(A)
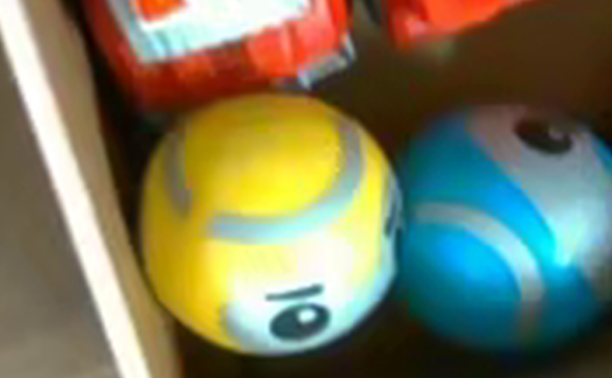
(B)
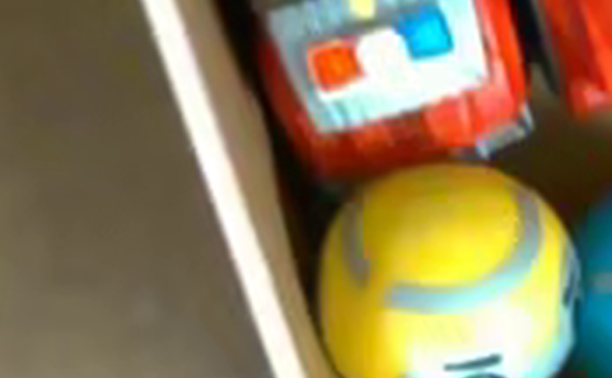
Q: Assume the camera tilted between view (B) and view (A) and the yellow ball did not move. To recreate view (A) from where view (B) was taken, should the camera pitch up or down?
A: Down.
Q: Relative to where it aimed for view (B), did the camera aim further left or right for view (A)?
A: Right.
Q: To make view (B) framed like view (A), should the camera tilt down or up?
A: Down.
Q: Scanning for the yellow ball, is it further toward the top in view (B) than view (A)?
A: No.
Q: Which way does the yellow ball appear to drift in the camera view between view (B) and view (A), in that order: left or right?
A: Left.
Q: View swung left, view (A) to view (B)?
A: Yes.
